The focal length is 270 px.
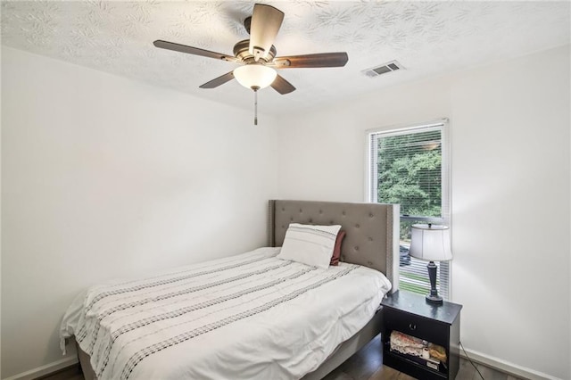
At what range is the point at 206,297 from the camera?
74.5 inches

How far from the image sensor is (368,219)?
2695 mm

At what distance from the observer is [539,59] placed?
204cm

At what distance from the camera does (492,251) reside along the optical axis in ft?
7.26

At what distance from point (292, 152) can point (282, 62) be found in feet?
6.84

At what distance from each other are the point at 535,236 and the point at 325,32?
6.95ft

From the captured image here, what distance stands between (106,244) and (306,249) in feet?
5.93

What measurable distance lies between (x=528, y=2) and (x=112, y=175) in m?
3.12

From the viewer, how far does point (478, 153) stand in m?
2.29

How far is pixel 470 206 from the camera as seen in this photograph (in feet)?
7.61

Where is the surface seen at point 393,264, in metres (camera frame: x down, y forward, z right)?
(0.69, 2.53, 1.00)

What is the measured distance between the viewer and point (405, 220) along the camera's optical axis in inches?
107

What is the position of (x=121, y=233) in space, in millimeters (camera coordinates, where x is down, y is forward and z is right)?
(387, 2455, -1465)

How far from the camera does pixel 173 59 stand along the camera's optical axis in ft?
7.04

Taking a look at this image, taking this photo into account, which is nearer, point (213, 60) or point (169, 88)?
point (213, 60)

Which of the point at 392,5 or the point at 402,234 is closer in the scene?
the point at 392,5

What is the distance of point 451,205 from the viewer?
242cm

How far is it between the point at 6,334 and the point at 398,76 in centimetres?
372

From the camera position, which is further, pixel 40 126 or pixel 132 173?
pixel 132 173

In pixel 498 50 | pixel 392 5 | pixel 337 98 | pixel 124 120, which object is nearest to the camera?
pixel 392 5

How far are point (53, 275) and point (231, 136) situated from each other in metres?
2.10

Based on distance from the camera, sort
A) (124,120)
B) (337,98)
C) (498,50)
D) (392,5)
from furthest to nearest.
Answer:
1. (337,98)
2. (124,120)
3. (498,50)
4. (392,5)

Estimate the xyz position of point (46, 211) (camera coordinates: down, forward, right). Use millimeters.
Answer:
(168, 2113, -1839)
